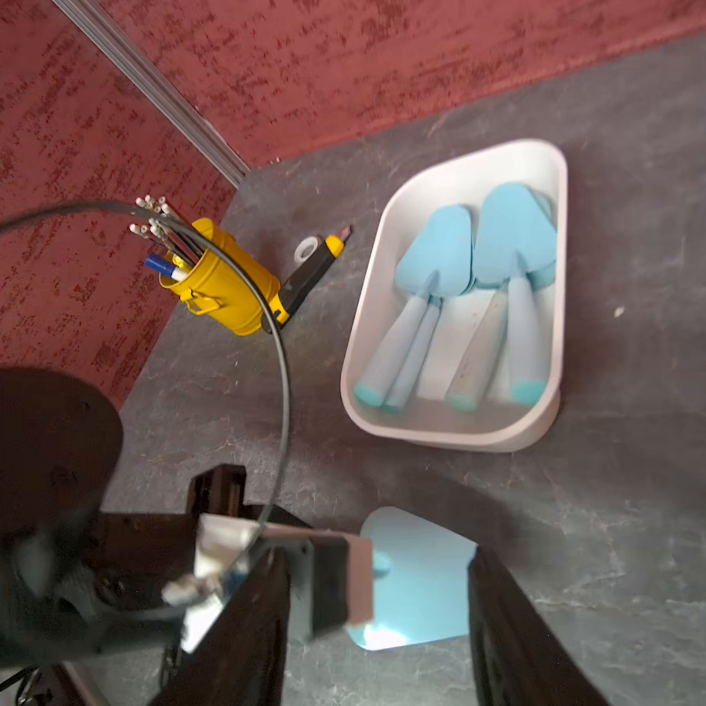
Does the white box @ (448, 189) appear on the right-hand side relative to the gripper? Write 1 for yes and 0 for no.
1
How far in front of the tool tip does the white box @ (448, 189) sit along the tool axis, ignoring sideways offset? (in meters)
It's 0.352m.
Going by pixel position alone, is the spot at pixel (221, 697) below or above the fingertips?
The spot at pixel (221, 697) appears below the fingertips in the camera image.
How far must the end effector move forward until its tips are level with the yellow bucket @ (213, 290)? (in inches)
Close to 14.8in.
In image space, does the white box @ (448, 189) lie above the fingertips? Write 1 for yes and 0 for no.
1.
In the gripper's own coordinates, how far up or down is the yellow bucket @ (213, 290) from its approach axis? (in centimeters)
It's 6.5cm down.
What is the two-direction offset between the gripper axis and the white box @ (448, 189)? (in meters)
The gripper should go 0.071m to the right and 0.041m up.
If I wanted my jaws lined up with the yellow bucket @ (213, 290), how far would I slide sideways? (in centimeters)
Approximately 19.0cm to the left.
